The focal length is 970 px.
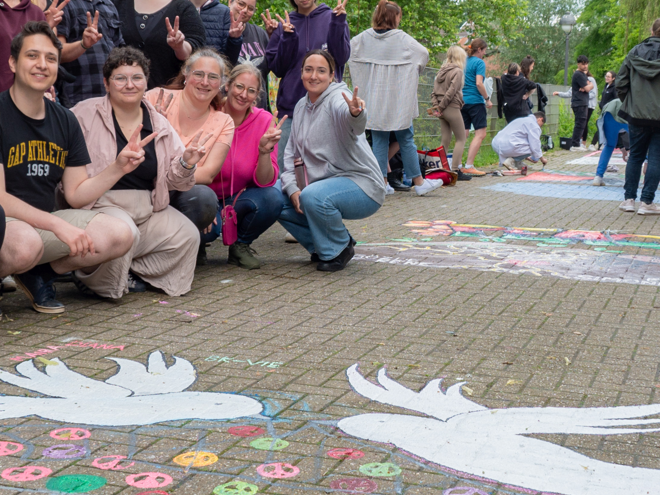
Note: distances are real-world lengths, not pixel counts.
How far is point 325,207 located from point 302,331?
1.72 m

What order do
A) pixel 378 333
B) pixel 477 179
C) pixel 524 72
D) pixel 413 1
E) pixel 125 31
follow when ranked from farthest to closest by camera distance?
pixel 413 1, pixel 524 72, pixel 477 179, pixel 125 31, pixel 378 333

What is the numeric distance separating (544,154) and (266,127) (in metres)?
16.3

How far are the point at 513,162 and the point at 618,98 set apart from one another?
2.18 metres

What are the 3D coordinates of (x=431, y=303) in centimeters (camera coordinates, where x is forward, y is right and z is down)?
(599, 62, 34)

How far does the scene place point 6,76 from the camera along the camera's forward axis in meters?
5.71

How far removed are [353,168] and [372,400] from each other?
310 centimetres

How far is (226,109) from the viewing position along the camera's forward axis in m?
6.72

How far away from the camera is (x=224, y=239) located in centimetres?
678

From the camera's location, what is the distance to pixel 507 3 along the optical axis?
34.5 m

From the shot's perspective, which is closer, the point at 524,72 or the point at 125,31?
the point at 125,31

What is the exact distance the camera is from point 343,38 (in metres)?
8.39

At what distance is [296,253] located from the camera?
304 inches

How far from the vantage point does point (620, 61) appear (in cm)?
4356

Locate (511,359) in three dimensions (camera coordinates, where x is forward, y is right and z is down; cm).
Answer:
(474, 88, 54)

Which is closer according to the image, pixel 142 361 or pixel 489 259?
pixel 142 361

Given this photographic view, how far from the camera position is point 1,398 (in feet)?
12.8

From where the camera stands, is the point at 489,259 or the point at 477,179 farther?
the point at 477,179

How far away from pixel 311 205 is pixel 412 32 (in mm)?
26823

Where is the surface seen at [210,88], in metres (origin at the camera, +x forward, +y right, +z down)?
(6.20, -0.77, -1.03)

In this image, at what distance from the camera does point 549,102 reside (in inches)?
1097

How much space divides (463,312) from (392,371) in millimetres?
1408

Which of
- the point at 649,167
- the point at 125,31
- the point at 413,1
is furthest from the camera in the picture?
the point at 413,1
